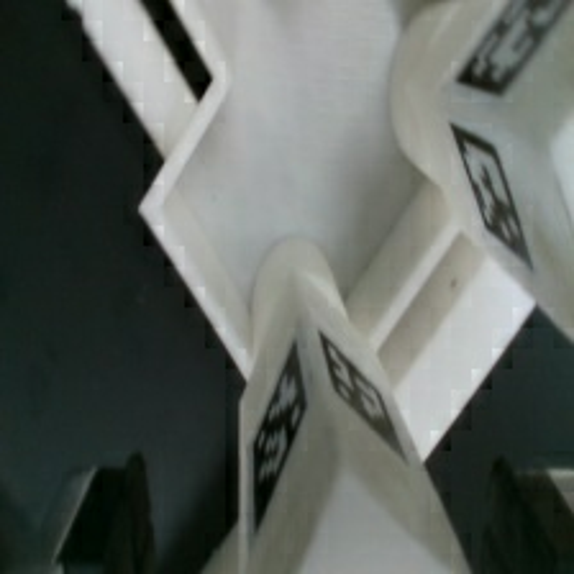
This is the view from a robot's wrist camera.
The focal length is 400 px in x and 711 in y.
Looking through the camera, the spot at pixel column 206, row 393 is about 16.2 centimeters away.
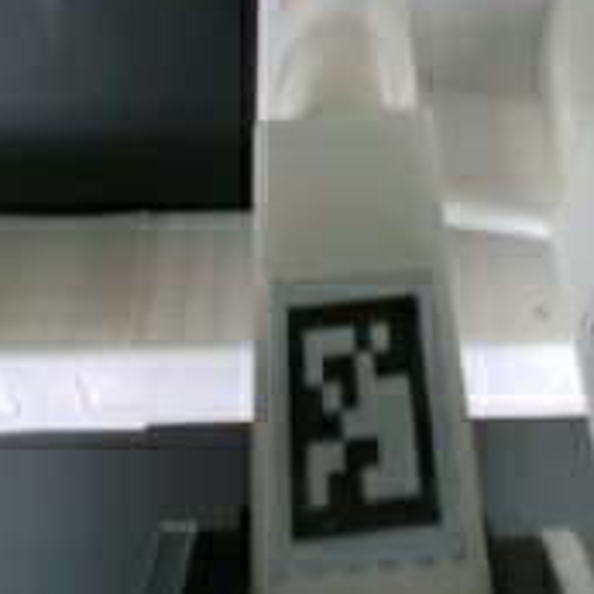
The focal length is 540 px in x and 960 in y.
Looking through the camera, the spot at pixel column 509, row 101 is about 14.0 centimeters away.
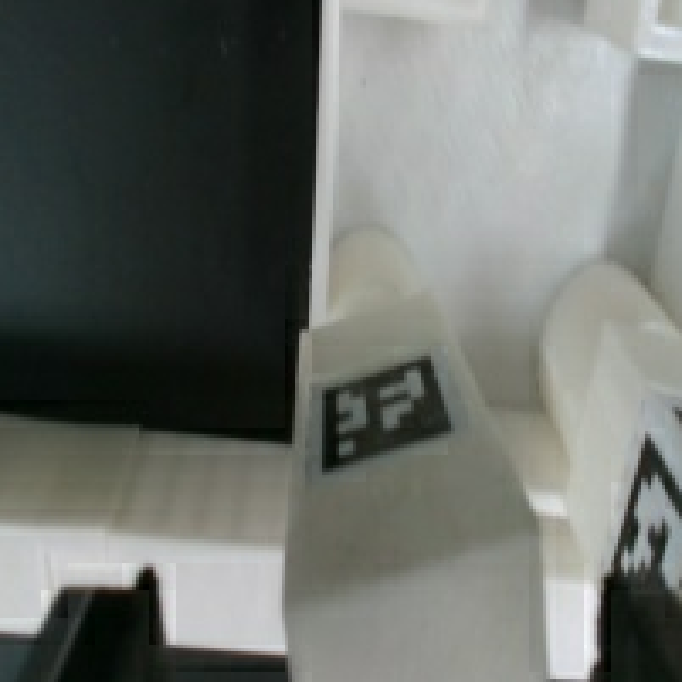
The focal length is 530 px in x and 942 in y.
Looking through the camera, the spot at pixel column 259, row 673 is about 18.8 centimeters away.
